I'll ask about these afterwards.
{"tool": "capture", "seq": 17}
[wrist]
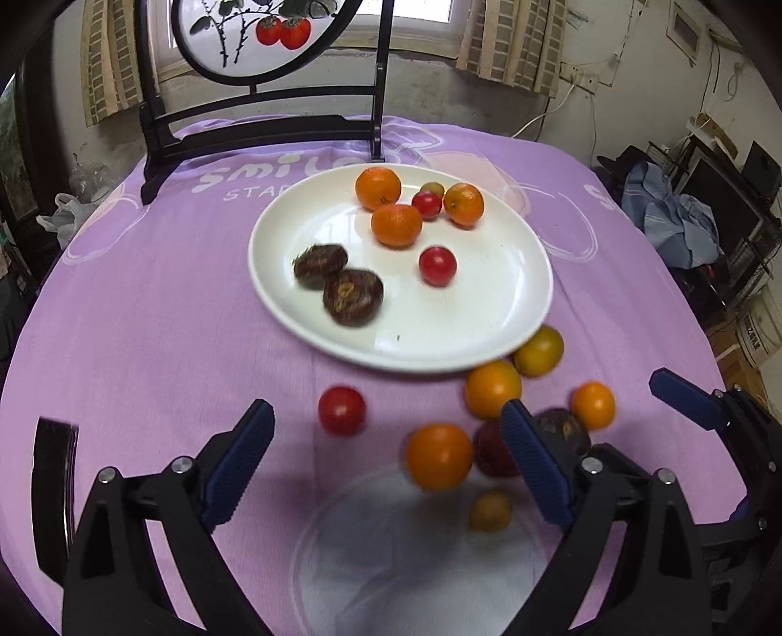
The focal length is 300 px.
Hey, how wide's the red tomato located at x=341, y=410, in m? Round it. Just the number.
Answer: 0.03
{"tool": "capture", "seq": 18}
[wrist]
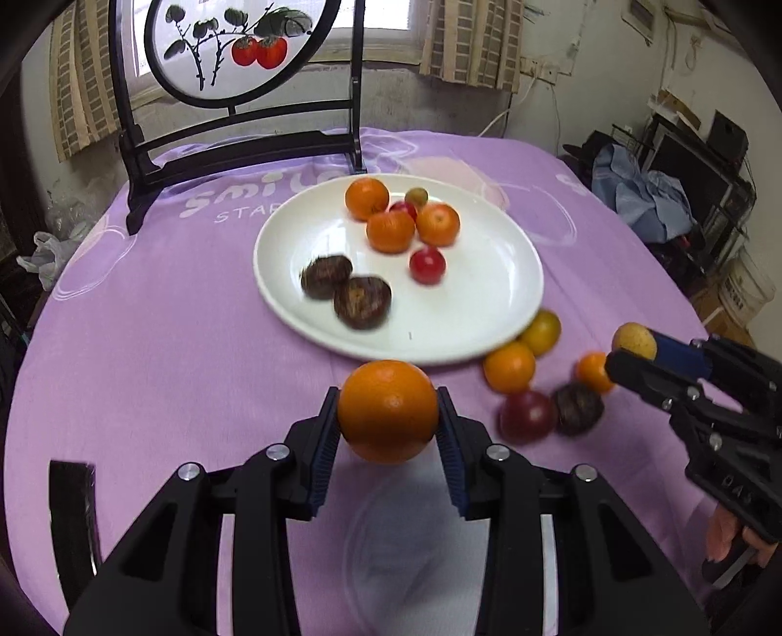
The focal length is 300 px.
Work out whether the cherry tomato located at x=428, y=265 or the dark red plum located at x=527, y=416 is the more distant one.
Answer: cherry tomato
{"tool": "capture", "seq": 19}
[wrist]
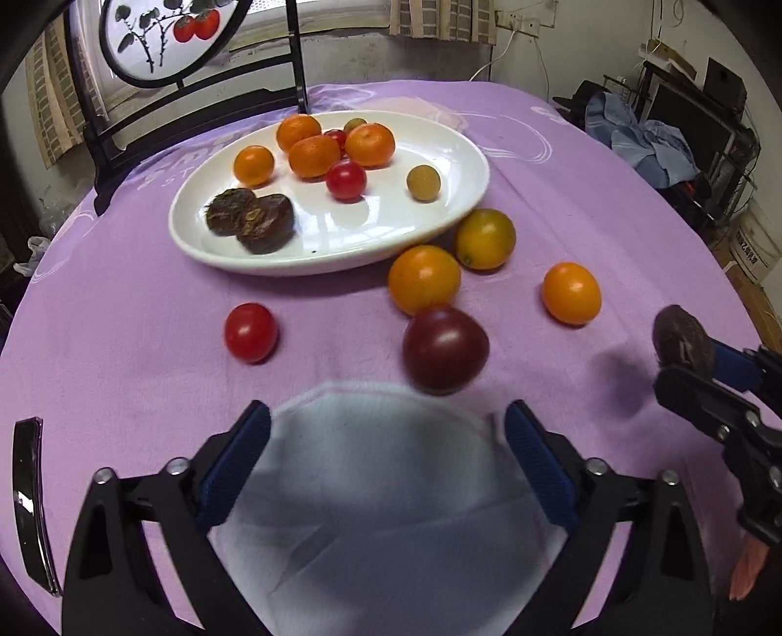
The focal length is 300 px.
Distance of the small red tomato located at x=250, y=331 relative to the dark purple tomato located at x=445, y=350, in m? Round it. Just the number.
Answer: 0.09
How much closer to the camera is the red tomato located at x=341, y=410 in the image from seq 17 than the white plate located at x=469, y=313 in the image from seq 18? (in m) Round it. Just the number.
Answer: 0.08
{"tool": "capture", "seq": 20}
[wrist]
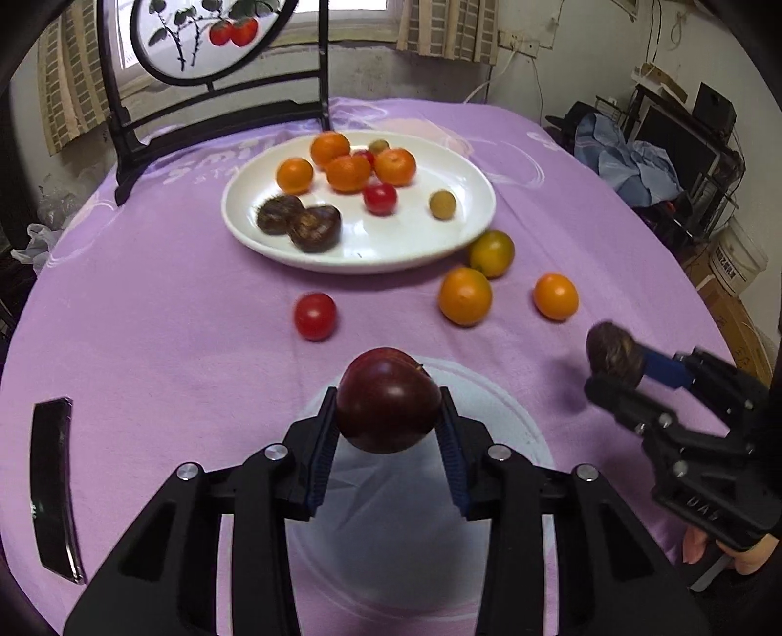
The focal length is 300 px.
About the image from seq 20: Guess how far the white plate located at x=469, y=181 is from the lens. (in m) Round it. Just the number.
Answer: 0.28
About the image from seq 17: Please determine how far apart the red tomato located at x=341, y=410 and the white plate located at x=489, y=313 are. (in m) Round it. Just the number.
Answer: 0.14
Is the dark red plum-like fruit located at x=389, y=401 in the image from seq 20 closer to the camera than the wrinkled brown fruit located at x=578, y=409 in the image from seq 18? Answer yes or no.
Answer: Yes.
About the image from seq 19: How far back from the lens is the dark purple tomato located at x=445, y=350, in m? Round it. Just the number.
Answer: 0.12
